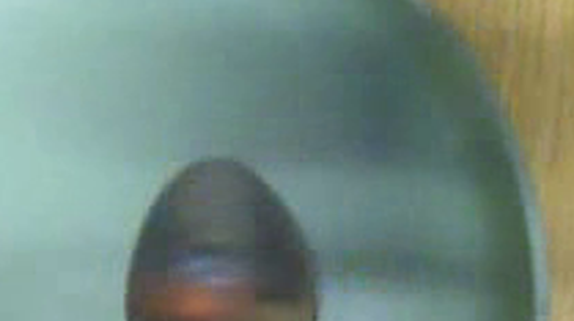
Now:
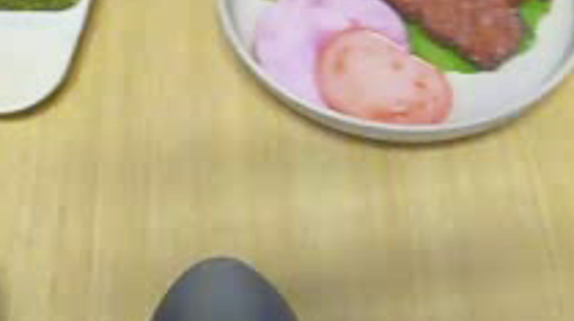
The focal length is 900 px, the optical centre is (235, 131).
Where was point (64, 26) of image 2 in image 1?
out of view
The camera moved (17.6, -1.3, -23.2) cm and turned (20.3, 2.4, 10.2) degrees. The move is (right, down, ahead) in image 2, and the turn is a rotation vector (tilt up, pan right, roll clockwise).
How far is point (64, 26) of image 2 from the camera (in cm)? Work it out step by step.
In image 1: out of view, so can't triangulate
Depth ≈ 49.7 cm
